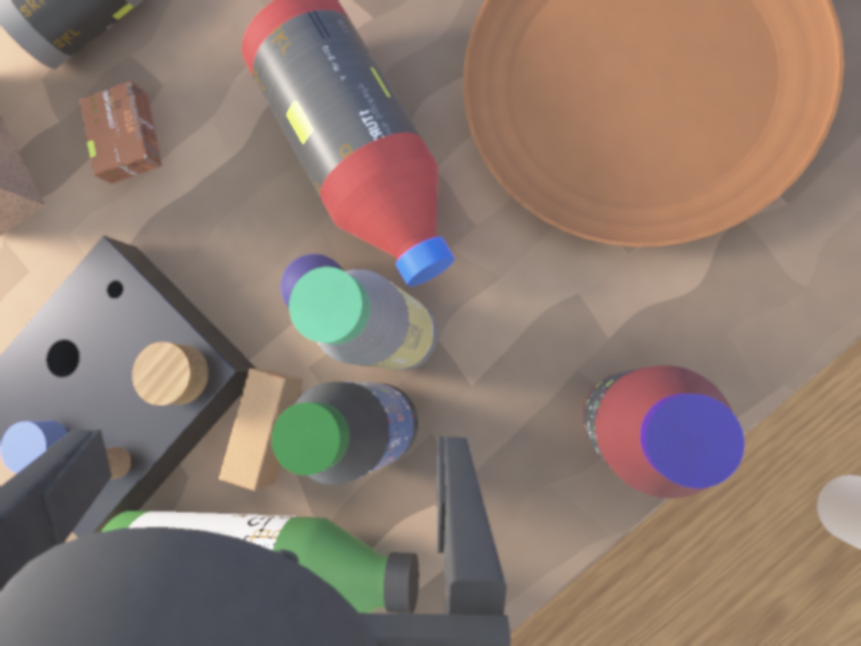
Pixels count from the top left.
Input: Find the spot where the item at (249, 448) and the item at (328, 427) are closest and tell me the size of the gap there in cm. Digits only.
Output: 3.0
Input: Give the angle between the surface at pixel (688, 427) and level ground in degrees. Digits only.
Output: 0
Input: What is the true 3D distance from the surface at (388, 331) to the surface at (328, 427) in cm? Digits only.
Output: 4.9
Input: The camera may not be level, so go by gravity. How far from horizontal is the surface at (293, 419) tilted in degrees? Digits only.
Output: 0
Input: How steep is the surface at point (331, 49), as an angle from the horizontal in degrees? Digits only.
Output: 28
